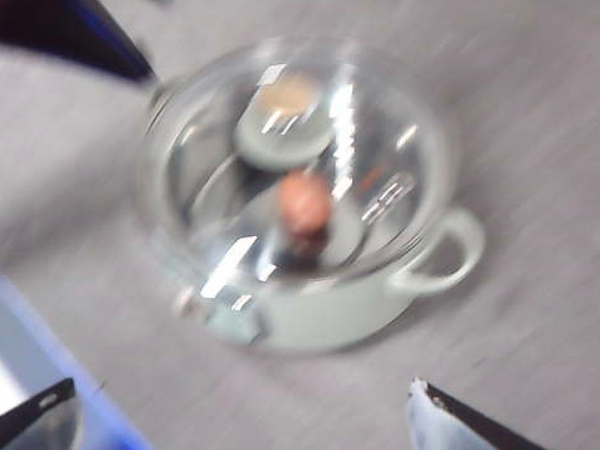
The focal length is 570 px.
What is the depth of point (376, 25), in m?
0.695
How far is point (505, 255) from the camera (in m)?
0.527
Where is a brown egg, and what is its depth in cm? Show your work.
Location: (303, 194)
Edge pixels: (277, 203), (331, 203)
Size in the image = 331 - 277 = 54 px
Actual size ~ 4.7 cm
Distance from the camera = focal length * actual size / size in the image = 570 * 4.7 / 54 = 49.6 cm
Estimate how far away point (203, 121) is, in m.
0.509
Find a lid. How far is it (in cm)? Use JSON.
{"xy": [281, 160], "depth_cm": 39.7}
